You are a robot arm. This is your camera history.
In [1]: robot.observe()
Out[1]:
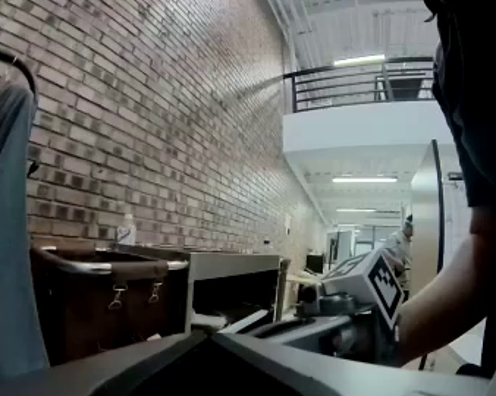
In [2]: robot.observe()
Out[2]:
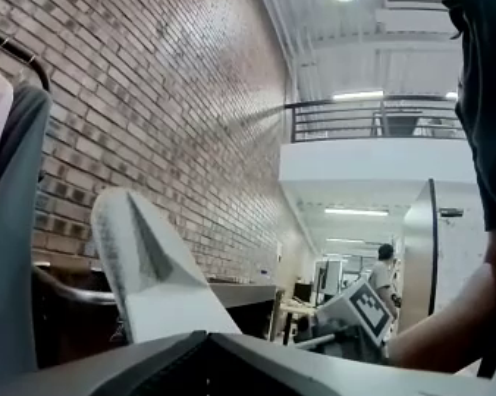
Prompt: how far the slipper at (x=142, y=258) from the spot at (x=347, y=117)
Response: That's roughly 4031 mm.

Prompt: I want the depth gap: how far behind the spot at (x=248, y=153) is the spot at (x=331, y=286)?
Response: Looks like 2757 mm.

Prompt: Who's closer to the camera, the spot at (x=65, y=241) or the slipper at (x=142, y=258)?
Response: The slipper at (x=142, y=258) is in front.

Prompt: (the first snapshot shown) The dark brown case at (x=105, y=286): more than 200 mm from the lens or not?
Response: yes

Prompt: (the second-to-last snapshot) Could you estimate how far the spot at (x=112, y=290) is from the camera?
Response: It's 370 mm away.

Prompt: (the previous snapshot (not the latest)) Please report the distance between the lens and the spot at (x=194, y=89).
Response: Looks like 1403 mm.

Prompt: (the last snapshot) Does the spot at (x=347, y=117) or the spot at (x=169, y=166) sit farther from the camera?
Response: That would be the spot at (x=347, y=117).

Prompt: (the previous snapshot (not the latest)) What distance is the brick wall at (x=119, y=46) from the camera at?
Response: The brick wall at (x=119, y=46) sits about 860 mm away.

